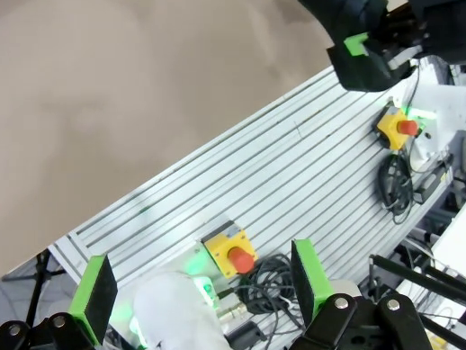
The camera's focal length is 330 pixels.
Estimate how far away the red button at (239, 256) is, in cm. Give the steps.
Real size ≈ 5.2 cm
Edges: (233, 247), (250, 271)
Apparent size = sqrt((250 - 233)^2 + (271 - 247)^2) = 29 px
Distance from the camera = focal length * real size / apparent size = 330 * 5.2 / 29 = 59.2 cm
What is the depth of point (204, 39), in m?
0.419
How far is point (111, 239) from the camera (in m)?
0.567
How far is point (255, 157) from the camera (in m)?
0.629
